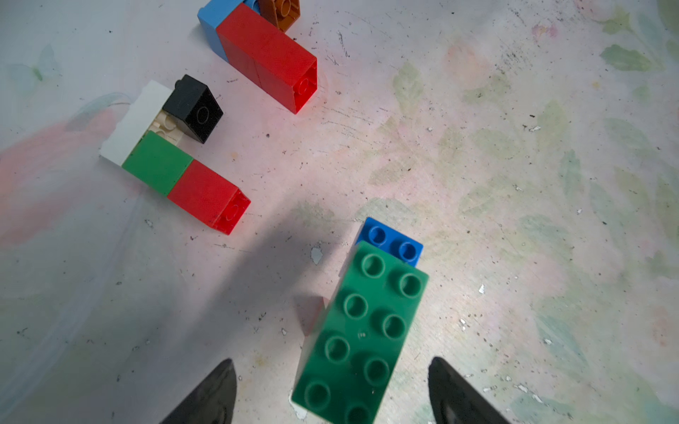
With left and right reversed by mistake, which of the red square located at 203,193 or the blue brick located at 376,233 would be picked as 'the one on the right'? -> the red square
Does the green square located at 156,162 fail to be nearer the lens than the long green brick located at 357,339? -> yes
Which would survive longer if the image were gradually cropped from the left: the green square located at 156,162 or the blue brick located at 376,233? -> the blue brick
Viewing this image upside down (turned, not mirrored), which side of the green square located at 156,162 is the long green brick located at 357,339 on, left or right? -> left
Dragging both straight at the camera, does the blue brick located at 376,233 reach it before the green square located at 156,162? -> yes
